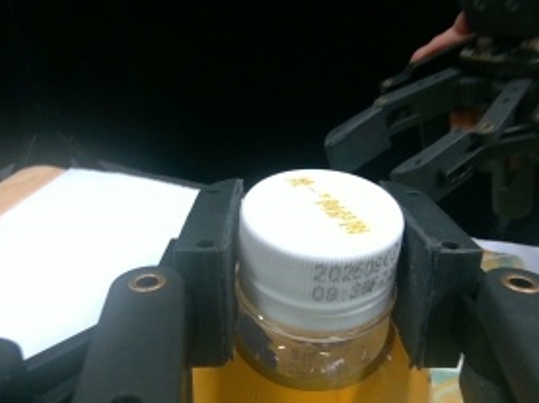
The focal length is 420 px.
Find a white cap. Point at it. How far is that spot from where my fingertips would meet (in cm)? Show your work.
Where the fingertips would meet: at (299, 209), depth ≈ 10.8 cm
White cap: at (322, 220), depth ≈ 8.6 cm
Forward = object depth - fingertip depth = 8.6 - 10.8 = -2.2 cm
Right of the fingertips ≈ 0.4 cm
Down from the fingertips ≈ 0.3 cm
Total distance = √(forward² + right² + down²) = √((-2.2)² + 0.4² + 0.3²) = 2.3 cm
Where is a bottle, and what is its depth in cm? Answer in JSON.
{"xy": [318, 394], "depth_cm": 8.7}
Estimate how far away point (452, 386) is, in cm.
21.3
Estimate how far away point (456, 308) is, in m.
0.079
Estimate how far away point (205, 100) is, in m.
1.228
